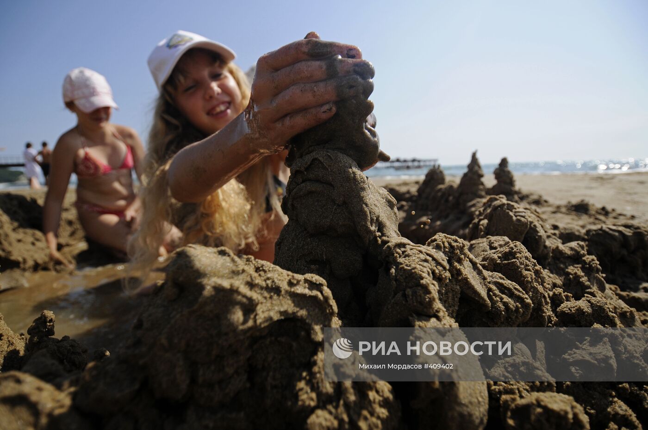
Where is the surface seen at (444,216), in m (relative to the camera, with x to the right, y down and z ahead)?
(1.48, 0.02, 4.15)

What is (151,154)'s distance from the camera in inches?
138

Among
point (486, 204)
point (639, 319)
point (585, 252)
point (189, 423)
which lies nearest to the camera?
point (189, 423)

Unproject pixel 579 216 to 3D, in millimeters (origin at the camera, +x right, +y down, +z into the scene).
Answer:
(2982, 13, 3945)

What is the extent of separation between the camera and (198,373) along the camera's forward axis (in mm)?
901

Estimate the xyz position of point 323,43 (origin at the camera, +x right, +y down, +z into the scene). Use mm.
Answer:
(-3, -774, 1523)

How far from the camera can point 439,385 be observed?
0.94 m

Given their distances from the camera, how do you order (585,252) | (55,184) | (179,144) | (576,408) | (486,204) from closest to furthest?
(576,408)
(585,252)
(486,204)
(179,144)
(55,184)

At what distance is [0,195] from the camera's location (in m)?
5.29

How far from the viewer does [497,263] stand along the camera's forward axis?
5.07ft

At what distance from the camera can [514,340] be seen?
1271 mm

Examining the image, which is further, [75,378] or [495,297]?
[495,297]

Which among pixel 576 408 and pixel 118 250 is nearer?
pixel 576 408

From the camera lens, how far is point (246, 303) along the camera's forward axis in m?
0.96

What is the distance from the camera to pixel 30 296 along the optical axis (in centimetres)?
370

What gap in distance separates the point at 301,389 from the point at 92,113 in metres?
5.51

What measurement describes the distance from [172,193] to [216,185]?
1.57 feet

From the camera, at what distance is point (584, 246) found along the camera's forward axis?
2061mm

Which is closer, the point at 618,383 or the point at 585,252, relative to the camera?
the point at 618,383

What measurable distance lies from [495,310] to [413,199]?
3971 mm

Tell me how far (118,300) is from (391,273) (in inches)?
136

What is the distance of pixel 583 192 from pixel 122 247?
847 cm

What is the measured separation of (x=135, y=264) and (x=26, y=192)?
503cm
